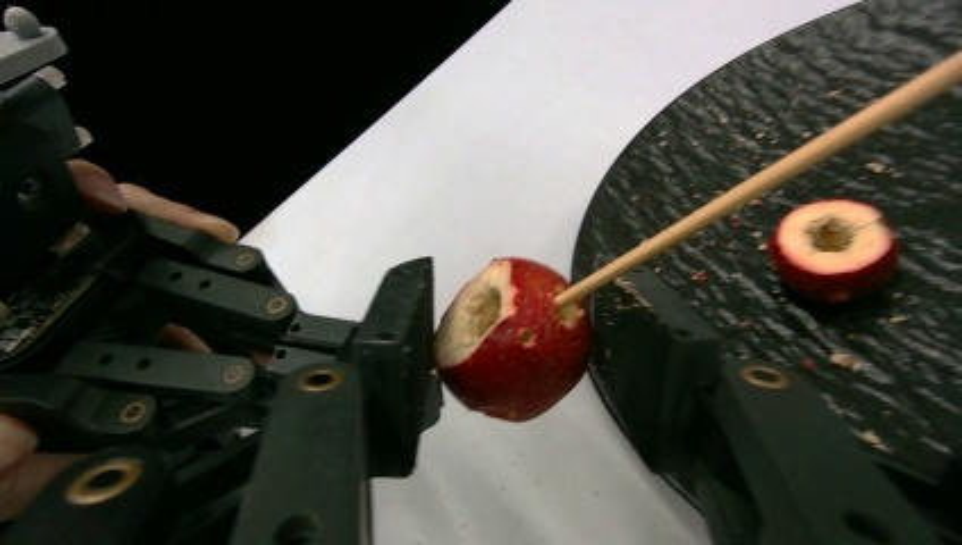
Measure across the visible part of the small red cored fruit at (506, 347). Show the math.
Real size ~ 2.5 cm
Edge pixels: (458, 397), (552, 302)
Size in the image = sqrt((552 - 458)**2 + (397 - 302)**2) = 134 px
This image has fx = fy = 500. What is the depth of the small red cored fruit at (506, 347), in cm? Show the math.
Depth = focal length * real size / size in the image = 500 * 2.5 / 134 = 9.3 cm
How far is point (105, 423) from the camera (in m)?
0.112
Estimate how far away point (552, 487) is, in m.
0.162
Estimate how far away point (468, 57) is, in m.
0.433
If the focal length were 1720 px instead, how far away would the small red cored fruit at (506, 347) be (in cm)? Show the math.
Depth = focal length * real size / size in the image = 1720 * 2.5 / 134 = 32.1 cm
